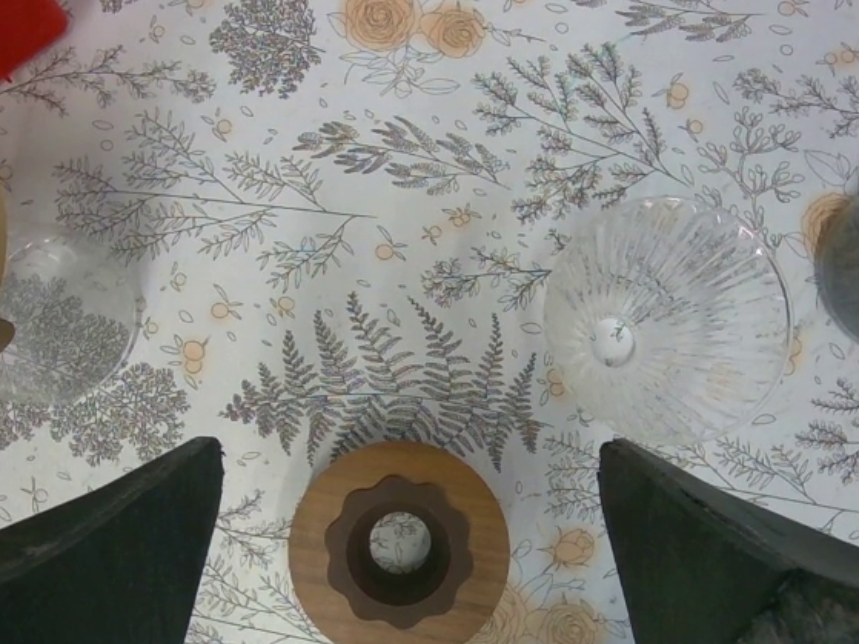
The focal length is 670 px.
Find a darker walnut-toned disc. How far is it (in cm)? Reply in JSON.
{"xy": [403, 618], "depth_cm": 29.5}
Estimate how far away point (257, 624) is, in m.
0.323
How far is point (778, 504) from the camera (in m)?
0.323
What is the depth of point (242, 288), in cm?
33.7
